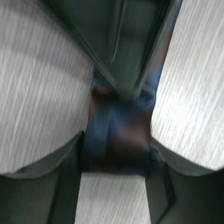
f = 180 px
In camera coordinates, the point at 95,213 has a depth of 6.4 inches.
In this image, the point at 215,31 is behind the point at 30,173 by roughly 3.0 inches.
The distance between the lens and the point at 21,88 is 5.8 inches.
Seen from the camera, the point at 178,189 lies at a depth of 2.6 inches.
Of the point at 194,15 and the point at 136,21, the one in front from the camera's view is the point at 136,21.
